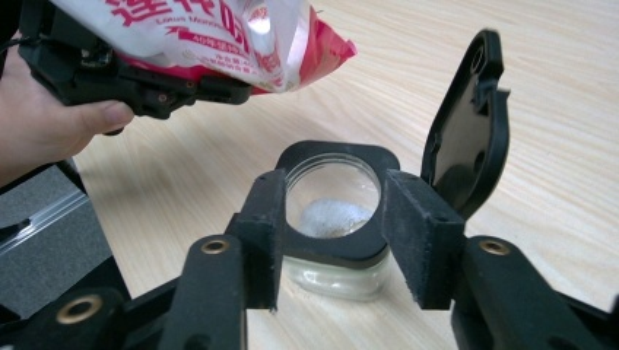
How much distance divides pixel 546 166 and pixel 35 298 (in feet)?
4.35

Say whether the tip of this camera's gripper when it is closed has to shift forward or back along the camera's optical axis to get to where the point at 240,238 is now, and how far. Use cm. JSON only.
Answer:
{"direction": "back", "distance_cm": 3.8}

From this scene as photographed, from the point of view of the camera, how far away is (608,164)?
0.803ft

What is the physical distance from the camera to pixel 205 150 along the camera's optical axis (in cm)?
33.6

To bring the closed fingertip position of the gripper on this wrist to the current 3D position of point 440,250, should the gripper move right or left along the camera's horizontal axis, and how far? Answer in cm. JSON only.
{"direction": "right", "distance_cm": 2.1}

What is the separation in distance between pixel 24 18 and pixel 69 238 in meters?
1.18

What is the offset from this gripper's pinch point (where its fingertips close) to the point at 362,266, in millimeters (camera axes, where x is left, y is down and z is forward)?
(-18, 39, 44)

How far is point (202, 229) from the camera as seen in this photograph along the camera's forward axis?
278 millimetres

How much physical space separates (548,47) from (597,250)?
23.3cm

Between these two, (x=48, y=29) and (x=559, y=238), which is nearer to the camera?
(x=48, y=29)

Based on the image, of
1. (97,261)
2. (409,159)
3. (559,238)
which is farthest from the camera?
(97,261)

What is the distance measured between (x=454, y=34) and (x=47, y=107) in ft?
1.33

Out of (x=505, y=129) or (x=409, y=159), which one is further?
(x=409, y=159)

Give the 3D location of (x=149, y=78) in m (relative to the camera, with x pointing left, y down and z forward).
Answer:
(0.104, -0.063, 0.207)

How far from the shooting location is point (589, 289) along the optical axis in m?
0.20

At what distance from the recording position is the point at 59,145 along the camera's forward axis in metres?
0.22

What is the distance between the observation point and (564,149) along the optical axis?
259 mm

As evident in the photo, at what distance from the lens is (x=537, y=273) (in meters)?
0.06

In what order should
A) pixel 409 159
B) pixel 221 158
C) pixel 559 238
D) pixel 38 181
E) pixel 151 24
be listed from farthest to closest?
pixel 38 181 → pixel 221 158 → pixel 409 159 → pixel 559 238 → pixel 151 24

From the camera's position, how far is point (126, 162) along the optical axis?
0.35 m

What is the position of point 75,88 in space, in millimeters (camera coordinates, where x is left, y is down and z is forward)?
(144, -53, 194)

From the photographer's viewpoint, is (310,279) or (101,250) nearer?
(310,279)

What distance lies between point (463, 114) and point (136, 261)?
27.3cm

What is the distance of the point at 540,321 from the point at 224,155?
1.007 ft

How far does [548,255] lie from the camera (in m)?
0.21

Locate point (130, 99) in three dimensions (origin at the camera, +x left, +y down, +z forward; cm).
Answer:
(11.6, -4.9, 20.6)

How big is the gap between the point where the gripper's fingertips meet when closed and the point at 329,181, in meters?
0.10
